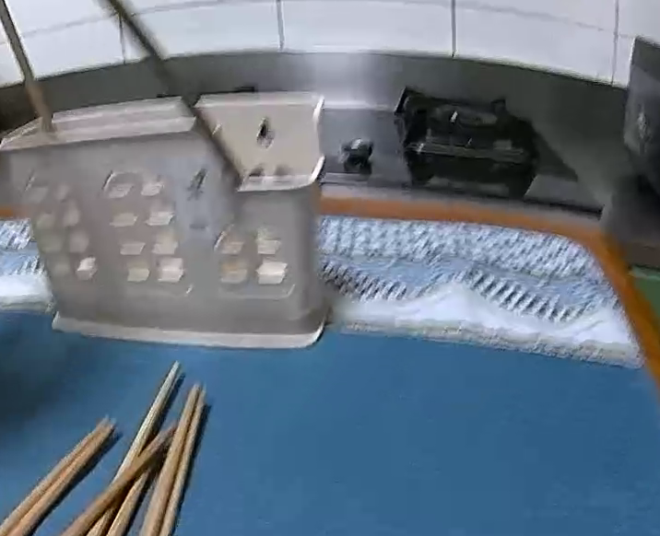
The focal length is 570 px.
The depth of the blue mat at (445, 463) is 26 cm.
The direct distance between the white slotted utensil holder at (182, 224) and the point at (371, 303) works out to 14 cm.
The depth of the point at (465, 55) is 104 cm.
